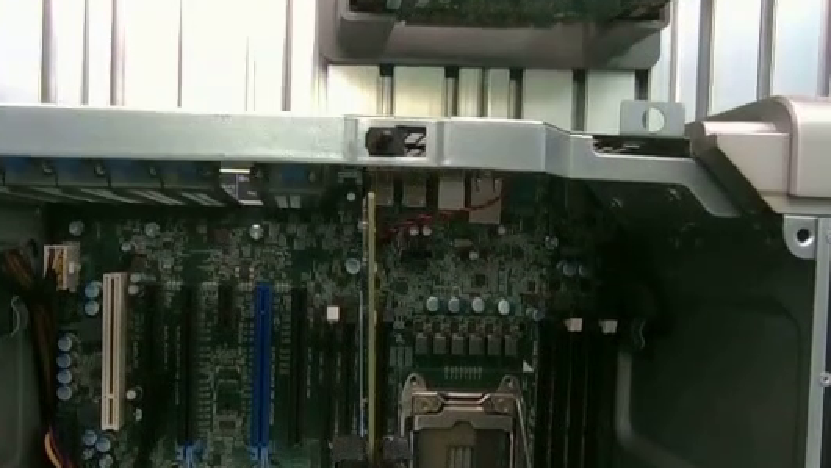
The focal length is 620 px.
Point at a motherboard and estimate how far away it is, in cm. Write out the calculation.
Position in the image: (235, 338)
Edge pixels: (59, 385), (536, 332)
Apparent size = √((536 − 59)² + (385 − 332)²) = 480 px
True size ≈ 27.2 cm
Distance from the camera = focal length × true size ÷ apparent size = 620 × 27.2 ÷ 480 = 35.1 cm
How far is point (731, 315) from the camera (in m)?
0.268
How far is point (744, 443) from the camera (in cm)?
25.7
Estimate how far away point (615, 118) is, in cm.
37.9
